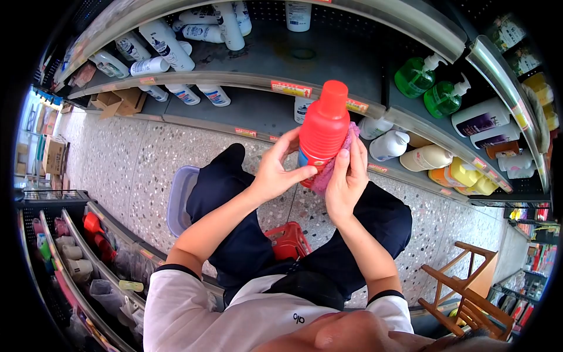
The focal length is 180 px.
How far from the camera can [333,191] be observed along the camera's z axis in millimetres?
274

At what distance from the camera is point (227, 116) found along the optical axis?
73.3cm

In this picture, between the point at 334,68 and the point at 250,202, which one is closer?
the point at 250,202

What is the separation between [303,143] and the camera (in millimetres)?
267

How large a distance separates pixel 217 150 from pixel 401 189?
99.7 cm

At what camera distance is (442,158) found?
18.80 inches

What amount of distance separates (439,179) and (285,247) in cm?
74.5

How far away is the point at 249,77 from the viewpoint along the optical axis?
1.238 feet

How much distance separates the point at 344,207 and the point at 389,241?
0.19m

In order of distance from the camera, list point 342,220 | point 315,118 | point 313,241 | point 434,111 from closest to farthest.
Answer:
point 315,118 → point 342,220 → point 434,111 → point 313,241

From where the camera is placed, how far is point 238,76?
38.1 centimetres

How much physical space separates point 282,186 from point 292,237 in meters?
0.43

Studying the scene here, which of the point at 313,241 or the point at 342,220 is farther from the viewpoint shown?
the point at 313,241

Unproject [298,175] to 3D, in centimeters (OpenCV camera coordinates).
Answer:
(1.4, -0.5, 28.7)

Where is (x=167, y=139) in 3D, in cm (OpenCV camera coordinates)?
(-71.4, -23.2, 86.1)

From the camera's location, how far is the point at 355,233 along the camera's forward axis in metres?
0.30

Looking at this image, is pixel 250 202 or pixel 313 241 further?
pixel 313 241

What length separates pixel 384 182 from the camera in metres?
0.84

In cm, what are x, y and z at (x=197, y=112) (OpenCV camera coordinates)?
(-44.5, -31.9, 74.2)

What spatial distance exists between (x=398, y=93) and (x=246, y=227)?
0.49m

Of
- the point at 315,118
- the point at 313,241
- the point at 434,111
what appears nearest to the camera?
the point at 315,118

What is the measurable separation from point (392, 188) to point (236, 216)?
82.7 centimetres

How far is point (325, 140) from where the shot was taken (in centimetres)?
24.4
